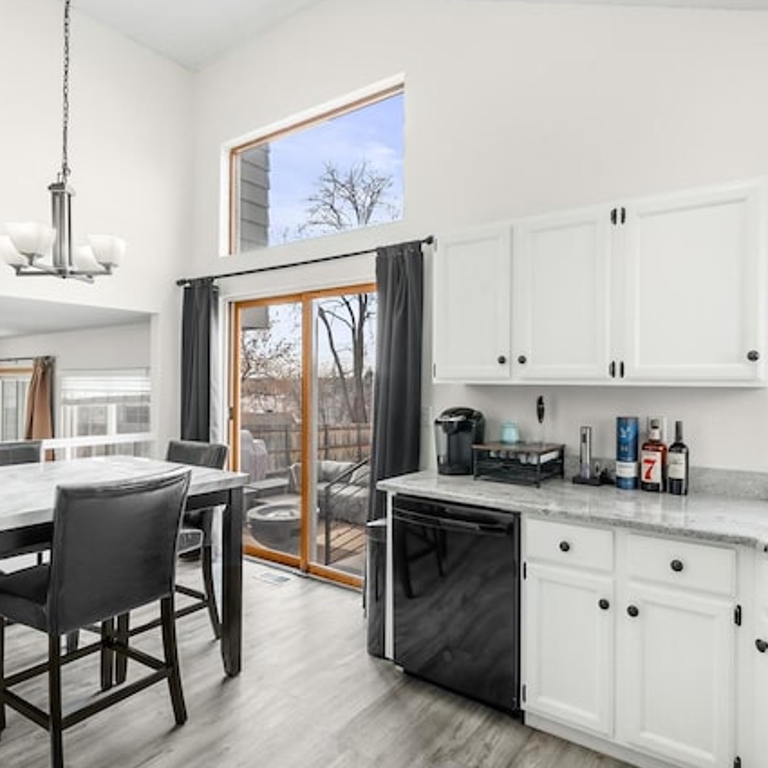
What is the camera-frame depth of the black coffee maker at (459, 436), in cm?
284.2
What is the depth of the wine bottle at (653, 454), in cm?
243.2
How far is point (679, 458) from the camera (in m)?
2.383
